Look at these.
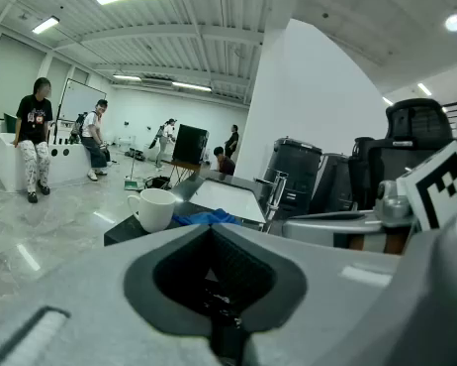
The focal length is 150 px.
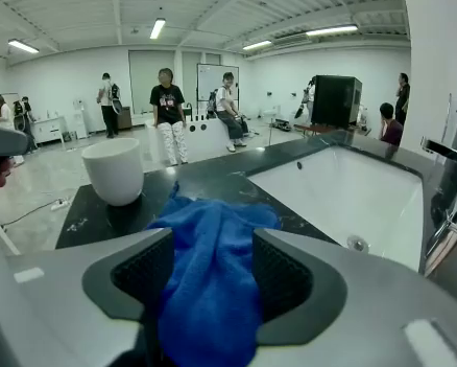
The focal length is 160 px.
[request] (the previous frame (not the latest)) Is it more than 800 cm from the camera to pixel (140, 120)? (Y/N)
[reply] N
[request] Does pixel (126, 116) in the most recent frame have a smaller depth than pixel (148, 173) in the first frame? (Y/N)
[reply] N
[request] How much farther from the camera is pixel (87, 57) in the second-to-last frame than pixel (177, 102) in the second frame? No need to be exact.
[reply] 37 cm
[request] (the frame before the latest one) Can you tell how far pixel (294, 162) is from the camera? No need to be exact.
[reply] 172 cm
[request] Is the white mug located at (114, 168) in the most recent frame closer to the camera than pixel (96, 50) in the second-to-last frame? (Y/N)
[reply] Y
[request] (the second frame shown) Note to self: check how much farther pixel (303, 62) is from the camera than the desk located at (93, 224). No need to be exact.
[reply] 367 cm
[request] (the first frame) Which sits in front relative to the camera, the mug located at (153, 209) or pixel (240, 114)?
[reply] the mug located at (153, 209)
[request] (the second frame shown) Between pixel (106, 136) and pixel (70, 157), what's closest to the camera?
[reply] pixel (70, 157)
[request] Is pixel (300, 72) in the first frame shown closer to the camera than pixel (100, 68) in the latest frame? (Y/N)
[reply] Y
